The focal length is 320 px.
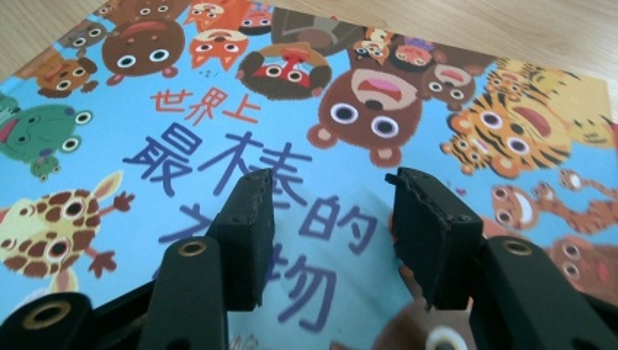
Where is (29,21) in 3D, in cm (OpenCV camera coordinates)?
(-18.5, -10.2, 21.0)

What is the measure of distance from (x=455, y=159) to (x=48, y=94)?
7.18 inches

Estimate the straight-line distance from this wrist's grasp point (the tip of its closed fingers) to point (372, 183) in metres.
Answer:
0.02

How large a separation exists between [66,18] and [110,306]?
9.27 inches

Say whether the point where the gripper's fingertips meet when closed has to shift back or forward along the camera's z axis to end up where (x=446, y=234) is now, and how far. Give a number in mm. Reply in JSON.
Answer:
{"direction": "back", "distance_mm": 47}

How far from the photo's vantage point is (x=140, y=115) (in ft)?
0.45

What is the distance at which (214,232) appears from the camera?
2.71 inches

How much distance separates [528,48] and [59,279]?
0.26m

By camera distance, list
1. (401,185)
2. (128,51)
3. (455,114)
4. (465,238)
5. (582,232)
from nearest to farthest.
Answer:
(465,238)
(401,185)
(582,232)
(455,114)
(128,51)

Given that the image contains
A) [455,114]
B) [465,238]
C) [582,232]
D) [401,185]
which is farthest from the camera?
[455,114]

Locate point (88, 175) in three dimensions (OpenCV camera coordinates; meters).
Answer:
(-0.086, 0.000, 0.122)

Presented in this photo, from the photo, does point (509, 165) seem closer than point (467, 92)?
Yes

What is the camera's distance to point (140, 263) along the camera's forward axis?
0.10 metres

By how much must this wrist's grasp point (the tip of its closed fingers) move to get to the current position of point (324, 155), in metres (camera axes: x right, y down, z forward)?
(-0.002, -0.014, 0.014)

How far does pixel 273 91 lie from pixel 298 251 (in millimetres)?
76

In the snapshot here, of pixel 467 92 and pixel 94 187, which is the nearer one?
pixel 94 187

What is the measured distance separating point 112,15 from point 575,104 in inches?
9.43

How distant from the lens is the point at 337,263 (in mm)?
104

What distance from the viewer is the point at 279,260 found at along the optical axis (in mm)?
104

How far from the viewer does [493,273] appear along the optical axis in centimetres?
5.9

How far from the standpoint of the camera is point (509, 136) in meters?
0.13

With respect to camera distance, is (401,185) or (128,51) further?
(128,51)

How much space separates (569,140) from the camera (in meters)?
0.13

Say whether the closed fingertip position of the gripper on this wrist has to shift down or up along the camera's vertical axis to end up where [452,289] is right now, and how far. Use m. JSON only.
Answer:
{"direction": "down", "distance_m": 0.019}

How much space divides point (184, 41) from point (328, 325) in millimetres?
152

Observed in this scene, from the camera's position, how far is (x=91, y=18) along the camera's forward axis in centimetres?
17.7

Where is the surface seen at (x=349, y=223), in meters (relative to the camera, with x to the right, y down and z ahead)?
(0.014, 0.017, 0.111)
